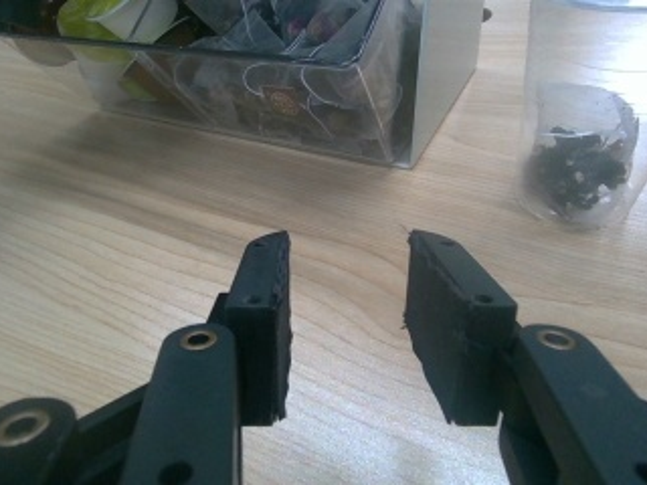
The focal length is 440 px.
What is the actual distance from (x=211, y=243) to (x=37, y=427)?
16.4 cm

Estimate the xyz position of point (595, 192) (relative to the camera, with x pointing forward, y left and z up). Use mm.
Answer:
(178, -109, 20)

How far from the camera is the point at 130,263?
0.698ft

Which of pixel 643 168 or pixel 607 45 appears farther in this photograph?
pixel 643 168

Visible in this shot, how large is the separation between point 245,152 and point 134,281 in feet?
0.350

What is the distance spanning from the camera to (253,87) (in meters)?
0.209

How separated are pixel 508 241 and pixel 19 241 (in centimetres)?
25.3

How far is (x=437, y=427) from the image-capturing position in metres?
0.141

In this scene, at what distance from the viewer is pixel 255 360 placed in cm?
7.3

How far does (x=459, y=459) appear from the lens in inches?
5.26

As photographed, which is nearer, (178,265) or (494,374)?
(494,374)

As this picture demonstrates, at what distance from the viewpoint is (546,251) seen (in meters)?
0.185

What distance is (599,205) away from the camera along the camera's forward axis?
18.2cm

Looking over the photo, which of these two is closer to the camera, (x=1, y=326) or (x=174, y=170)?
(x=1, y=326)

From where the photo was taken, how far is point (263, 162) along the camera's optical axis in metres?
0.258

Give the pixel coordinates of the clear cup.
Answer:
(595,112)

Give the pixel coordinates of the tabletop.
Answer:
[89, 225]

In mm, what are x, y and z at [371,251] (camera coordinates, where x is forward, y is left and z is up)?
(198, -21, -4)

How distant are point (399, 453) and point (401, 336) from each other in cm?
4.2
